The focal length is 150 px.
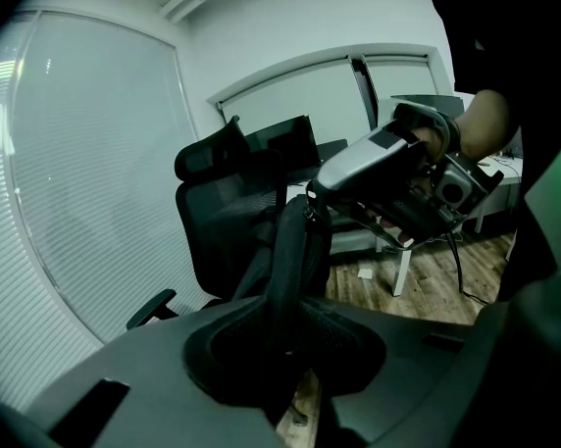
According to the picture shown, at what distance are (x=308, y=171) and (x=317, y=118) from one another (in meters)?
0.58

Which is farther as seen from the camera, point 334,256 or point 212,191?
point 334,256

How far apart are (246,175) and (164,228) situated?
65.5 cm

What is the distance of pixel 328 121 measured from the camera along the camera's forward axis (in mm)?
1185

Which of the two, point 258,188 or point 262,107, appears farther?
point 262,107

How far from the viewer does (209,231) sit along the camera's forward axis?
1.813 feet

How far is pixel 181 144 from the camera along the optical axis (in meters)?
0.91

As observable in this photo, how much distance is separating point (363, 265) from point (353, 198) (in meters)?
1.35

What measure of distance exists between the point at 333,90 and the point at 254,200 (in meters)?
1.42

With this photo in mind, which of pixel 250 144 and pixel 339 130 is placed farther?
pixel 339 130

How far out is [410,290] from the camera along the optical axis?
800 millimetres

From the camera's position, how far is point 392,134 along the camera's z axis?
9.0 centimetres

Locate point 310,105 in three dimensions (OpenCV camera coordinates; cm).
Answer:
(27.9, -110.8, 115.5)

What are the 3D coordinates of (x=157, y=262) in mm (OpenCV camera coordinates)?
(-674, 209, 662)

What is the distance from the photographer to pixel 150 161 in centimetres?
67.5

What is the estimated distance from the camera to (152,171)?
689 mm

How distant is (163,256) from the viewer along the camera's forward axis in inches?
27.58
